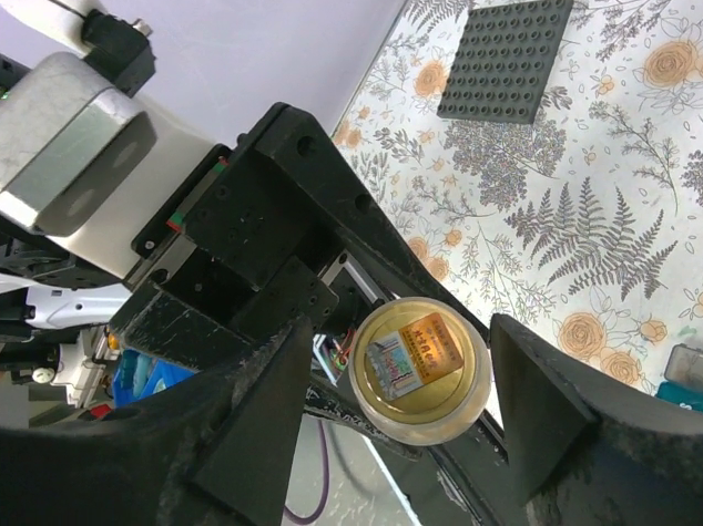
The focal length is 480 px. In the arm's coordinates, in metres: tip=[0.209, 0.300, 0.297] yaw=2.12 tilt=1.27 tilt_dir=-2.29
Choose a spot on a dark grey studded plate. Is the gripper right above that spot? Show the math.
Dark grey studded plate: pixel (506, 60)
Going straight down, the gripper lands at: (400, 324)
Gap right in the image: about -0.113 m, ignoring height (the point only appears right of the landing spot because of the viewpoint)
Gap up in the image: about 0.321 m
Image right, in the arm's axes = (cos(yaw), sin(yaw)) = (cos(2.12), sin(2.12)) = (-0.522, 0.853)
Image up, in the arm's axes = (-sin(yaw), cos(yaw)) = (-0.853, -0.522)
Move = gap right * image right + gap up * image up = -0.113 * (-0.522, 0.853) + 0.321 * (-0.853, -0.522) = (-0.215, -0.264) m
Goal = tip + move = (0.209, 0.300) + (-0.215, -0.264) = (-0.006, 0.036) m
Distance to move = sqrt((-0.215)^2 + (-0.264)^2) = 0.340 m
Lined up (within 0.02 m)? 0.340 >= 0.02, so no
